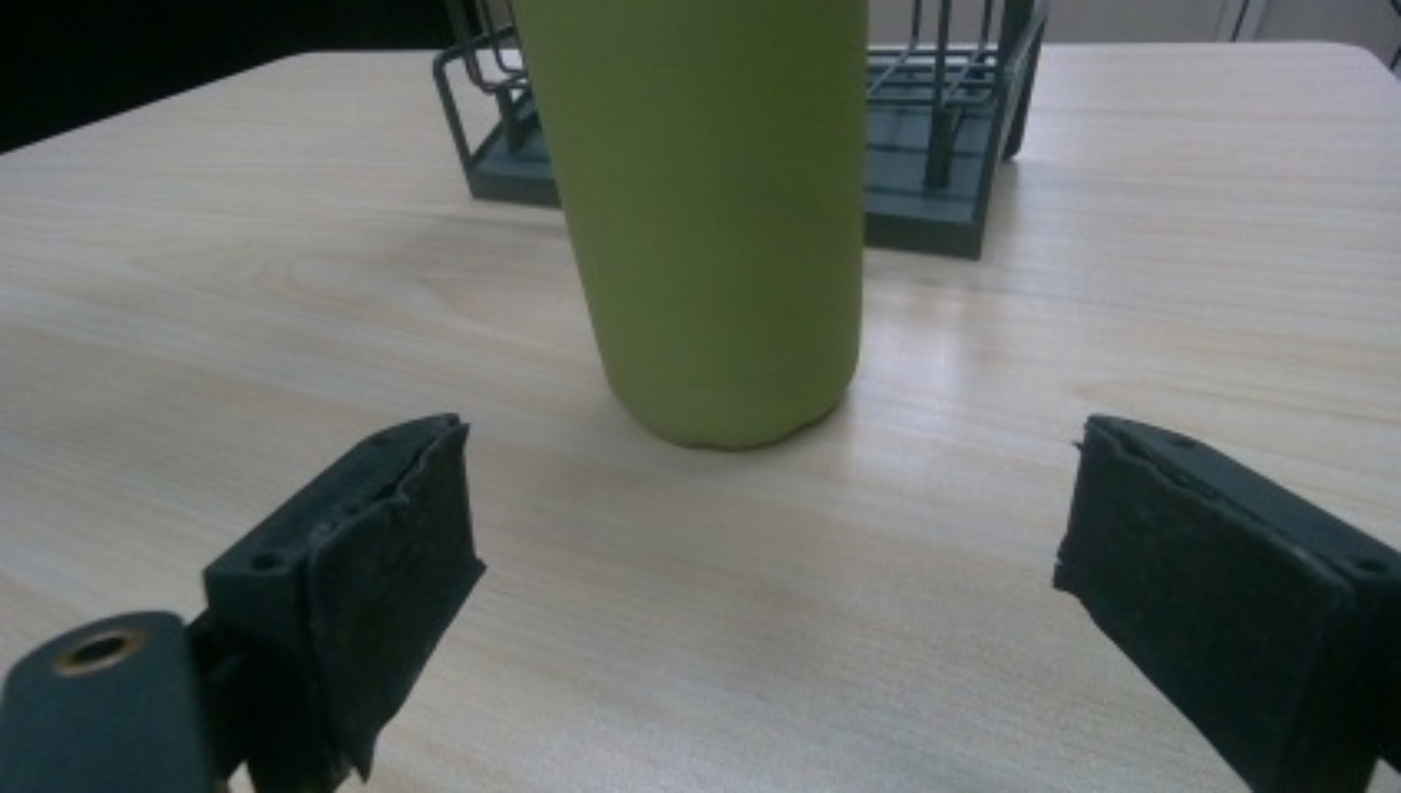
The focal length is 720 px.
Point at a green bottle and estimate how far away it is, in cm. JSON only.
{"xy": [712, 213], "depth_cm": 14.6}
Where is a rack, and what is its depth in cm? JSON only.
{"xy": [943, 150], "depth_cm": 24.0}
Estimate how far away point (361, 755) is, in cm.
6.8
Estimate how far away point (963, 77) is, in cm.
25.6
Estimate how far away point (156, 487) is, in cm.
19.5
